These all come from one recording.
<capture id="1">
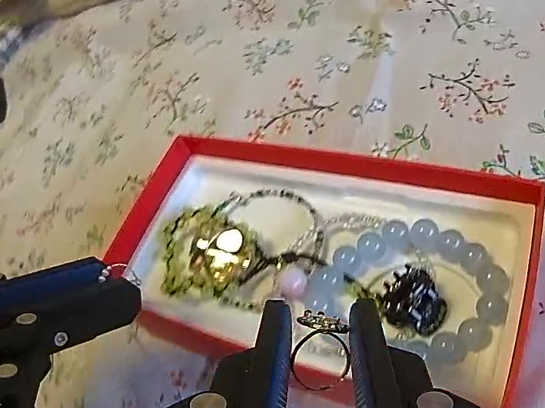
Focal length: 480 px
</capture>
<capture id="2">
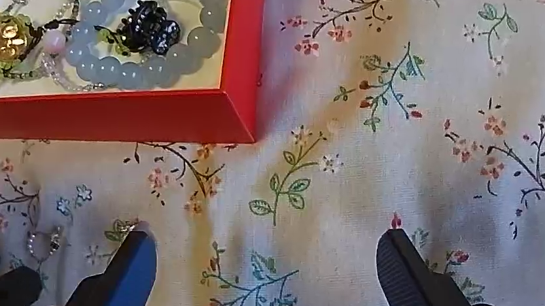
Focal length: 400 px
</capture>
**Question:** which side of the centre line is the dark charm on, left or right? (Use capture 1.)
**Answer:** right

